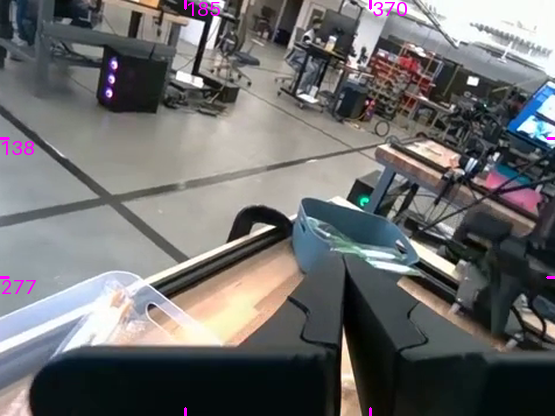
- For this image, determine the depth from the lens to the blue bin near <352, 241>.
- It's 2.2 feet away.
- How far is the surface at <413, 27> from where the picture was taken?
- Depth: 16.3 feet.
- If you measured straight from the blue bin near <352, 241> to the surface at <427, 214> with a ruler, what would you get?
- Estimated: 7.9 feet.
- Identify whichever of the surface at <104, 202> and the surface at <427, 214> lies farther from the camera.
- The surface at <427, 214> is farther.
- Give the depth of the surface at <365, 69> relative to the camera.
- 17.2 feet from the camera.
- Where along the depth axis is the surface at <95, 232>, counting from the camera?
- 6.2 feet.
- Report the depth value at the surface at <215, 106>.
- 14.3 feet from the camera.
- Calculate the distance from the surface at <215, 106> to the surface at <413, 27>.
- approx 9.5 feet
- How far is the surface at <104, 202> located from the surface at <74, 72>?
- It's about 7.3 feet.
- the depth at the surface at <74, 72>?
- Depth: 12.1 feet.
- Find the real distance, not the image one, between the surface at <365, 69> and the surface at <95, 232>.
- Approximately 14.7 feet.
